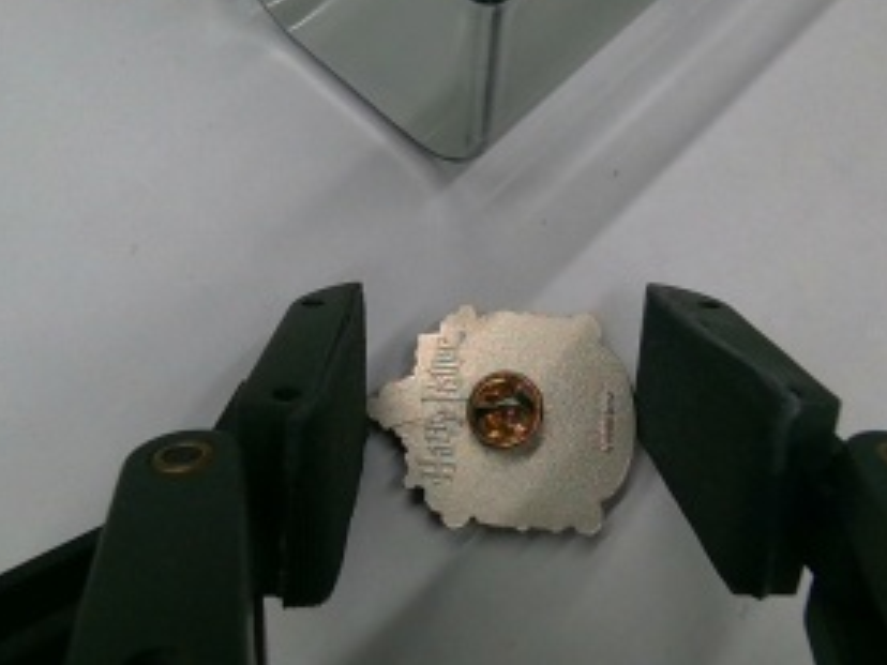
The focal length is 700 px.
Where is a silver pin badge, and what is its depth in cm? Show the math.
Position in the image: (509, 412)
Edges: (497, 524), (507, 312)
Apparent size = √((507 - 497)² + (524 - 312)²) = 212 px
Physical size ≈ 3.3 cm
Distance = focal length × physical size / apparent size = 700 × 3.3 / 212 = 10.9 cm
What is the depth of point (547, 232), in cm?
11.9
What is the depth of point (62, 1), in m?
0.14
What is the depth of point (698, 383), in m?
0.08
